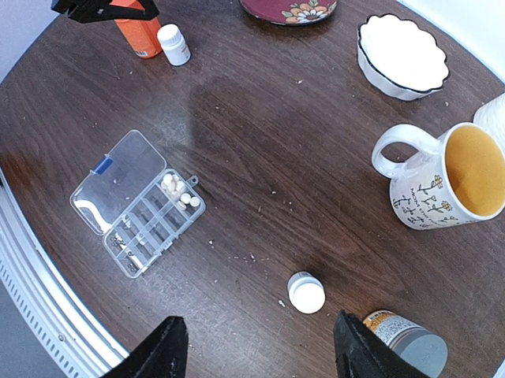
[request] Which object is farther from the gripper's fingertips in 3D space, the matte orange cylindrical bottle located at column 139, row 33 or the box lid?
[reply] the matte orange cylindrical bottle
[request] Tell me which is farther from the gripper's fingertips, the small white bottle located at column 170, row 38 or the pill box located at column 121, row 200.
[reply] the small white bottle
